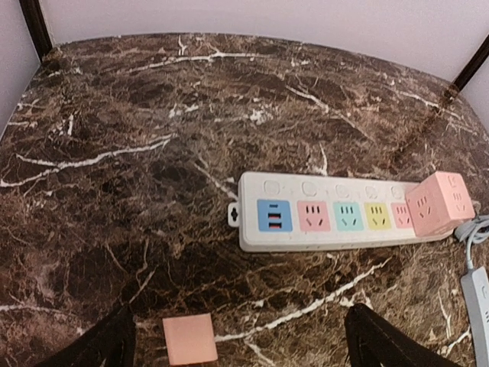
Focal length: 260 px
A box must be placed so both the pink plug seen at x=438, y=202 and the colour-coded power strip are to its right in the image. Which one should it sit just beside, the pink plug or the colour-coded power strip?
=> The colour-coded power strip
Viewing this image upside down (turned, not mirrored), which side of the pink plug is the colour-coded power strip on, left or right?
=> Right
